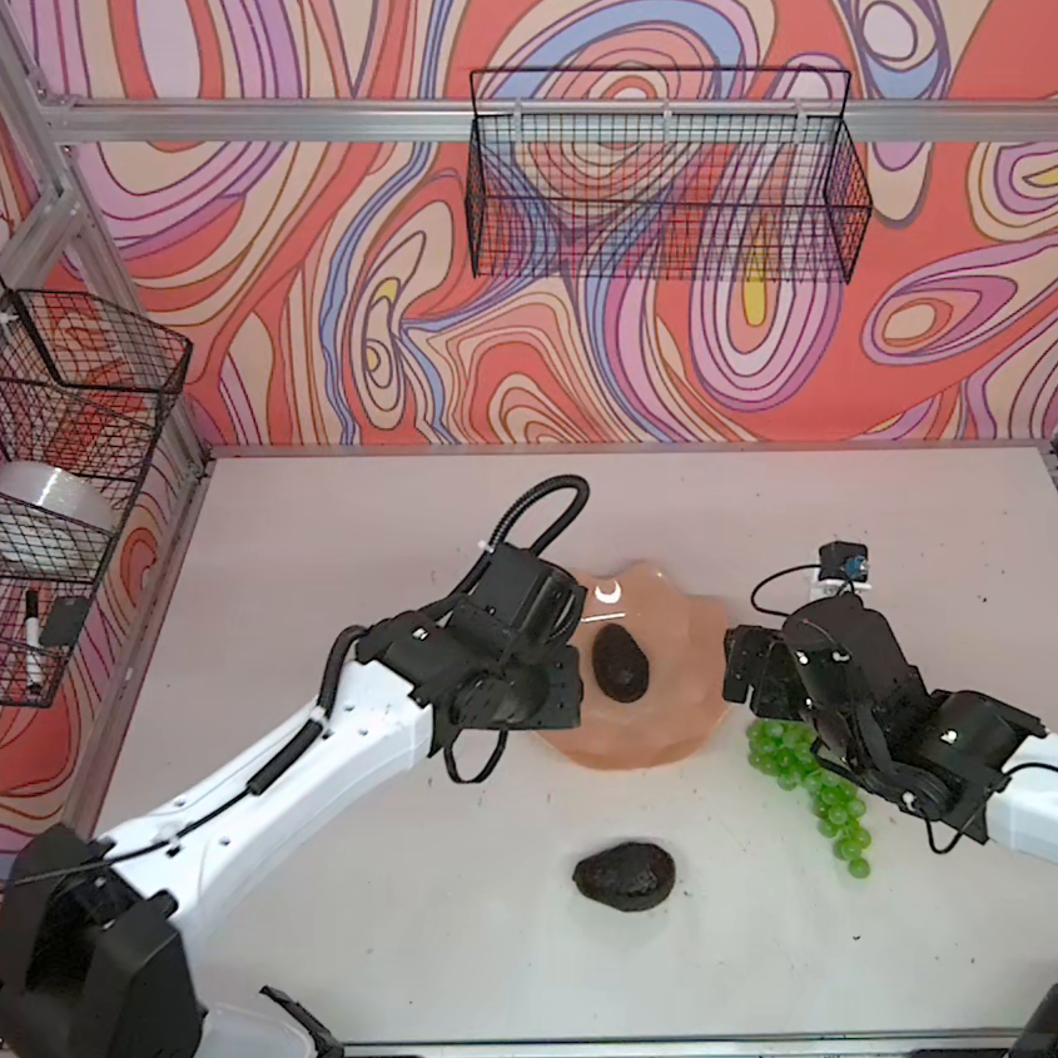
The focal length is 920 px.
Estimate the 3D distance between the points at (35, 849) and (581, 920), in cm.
52.6
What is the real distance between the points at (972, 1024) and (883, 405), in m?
0.75
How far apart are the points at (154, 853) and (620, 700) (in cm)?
59.0
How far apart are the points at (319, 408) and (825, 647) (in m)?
0.85
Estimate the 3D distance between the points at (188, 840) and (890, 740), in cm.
42.1
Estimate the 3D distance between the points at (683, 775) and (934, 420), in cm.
64.4
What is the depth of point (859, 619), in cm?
60.3
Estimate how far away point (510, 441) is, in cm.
127.4
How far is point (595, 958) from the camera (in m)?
0.83
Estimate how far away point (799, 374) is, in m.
1.21
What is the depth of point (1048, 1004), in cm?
70.4
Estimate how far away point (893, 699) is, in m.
0.60
